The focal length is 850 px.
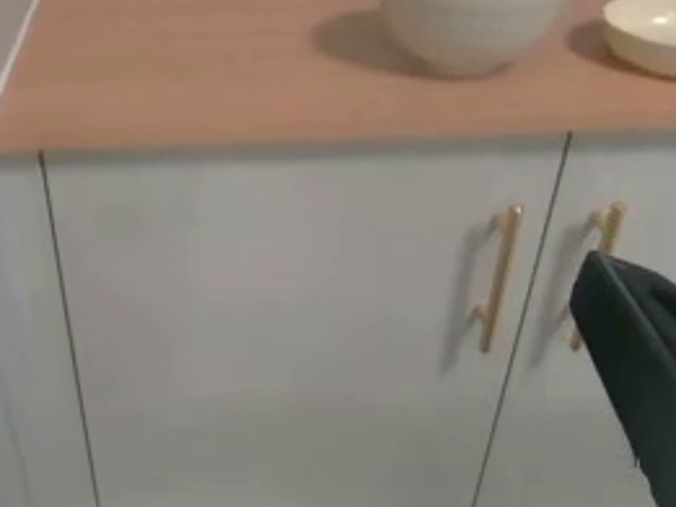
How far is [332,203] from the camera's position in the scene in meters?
0.642

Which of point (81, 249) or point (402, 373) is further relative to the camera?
point (402, 373)

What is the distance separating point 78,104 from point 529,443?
542 mm

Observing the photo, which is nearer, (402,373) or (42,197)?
(42,197)

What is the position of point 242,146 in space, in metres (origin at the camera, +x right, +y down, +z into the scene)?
(-0.069, -0.075, 0.596)

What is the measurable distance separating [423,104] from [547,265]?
0.192 meters

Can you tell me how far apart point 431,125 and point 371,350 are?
0.728ft

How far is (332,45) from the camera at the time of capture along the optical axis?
0.693 metres

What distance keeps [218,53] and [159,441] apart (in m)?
0.349

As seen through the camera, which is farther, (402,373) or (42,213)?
(402,373)

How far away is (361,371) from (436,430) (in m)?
0.119

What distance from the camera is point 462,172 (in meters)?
0.650

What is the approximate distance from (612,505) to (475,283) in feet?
1.199

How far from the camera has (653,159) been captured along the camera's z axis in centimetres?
67.6

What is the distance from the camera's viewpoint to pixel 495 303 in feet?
2.321

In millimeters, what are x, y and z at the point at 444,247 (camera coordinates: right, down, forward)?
(81, -4, 690)

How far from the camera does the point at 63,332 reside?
25.98 inches

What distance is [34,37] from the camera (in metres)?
0.671

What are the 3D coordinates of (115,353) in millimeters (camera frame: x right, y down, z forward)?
(-186, 82, 683)

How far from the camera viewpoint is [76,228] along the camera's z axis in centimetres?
60.6

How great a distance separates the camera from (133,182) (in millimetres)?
593
